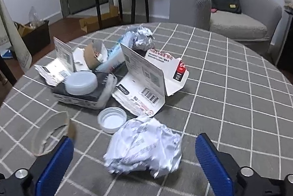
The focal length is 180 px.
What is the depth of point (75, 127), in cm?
19.4
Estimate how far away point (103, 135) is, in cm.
18.5
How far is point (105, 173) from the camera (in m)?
0.151
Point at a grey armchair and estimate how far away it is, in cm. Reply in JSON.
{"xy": [236, 24], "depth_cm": 88.3}
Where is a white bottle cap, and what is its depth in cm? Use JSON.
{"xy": [112, 119], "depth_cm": 19.4}
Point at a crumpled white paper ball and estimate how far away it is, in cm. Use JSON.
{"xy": [145, 150], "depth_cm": 13.1}
